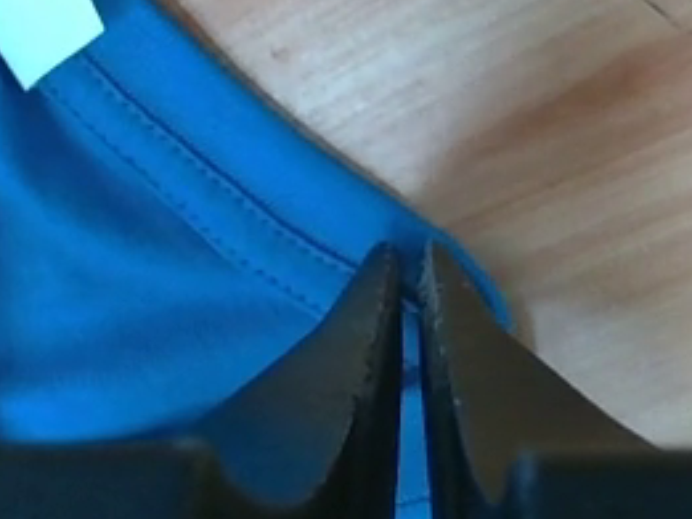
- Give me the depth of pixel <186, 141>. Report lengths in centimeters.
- 15.2cm.
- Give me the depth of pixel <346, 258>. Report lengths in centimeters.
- 15.2cm.
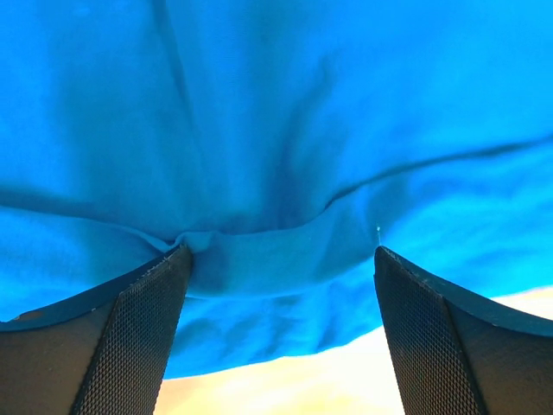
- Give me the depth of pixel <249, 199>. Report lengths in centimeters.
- 14.2cm.
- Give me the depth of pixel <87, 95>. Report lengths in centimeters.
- 11.1cm.
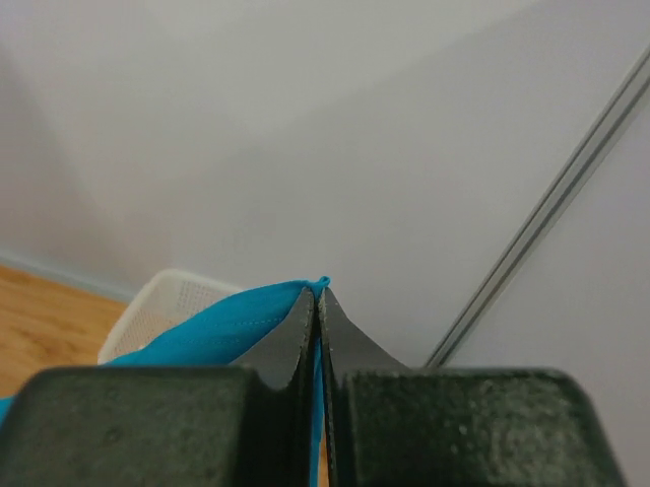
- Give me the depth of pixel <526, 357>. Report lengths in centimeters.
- 59.6cm.
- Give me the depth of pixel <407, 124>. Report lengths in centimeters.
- 60.9cm.
